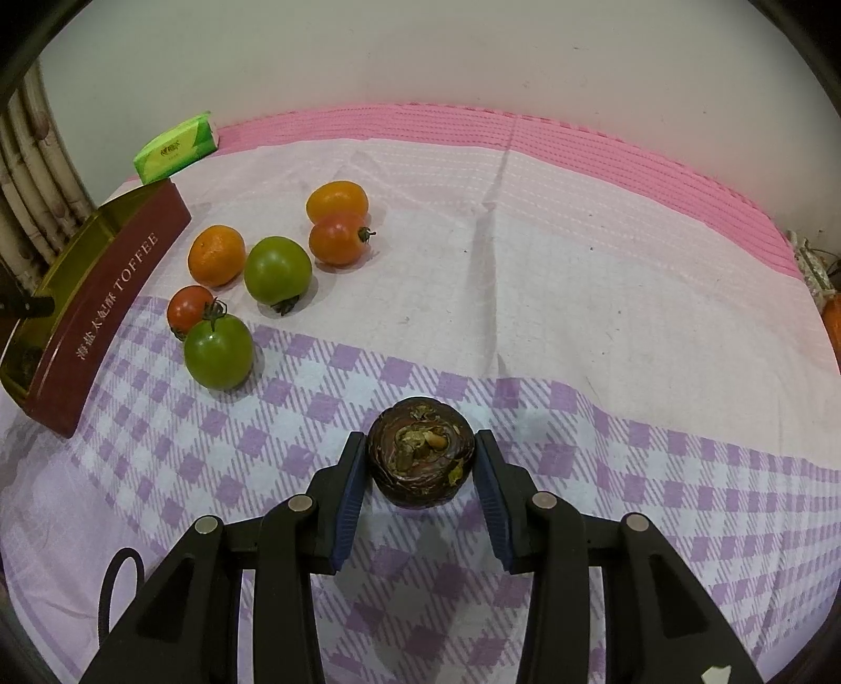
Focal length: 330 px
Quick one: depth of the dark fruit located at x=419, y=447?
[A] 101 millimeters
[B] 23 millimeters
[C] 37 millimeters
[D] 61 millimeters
A
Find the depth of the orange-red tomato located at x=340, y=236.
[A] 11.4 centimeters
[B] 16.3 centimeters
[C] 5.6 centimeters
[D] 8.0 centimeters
B
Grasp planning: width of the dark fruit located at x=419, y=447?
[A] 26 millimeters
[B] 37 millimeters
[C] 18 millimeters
B
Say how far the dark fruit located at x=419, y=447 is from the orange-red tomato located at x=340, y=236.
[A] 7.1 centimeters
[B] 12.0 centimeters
B
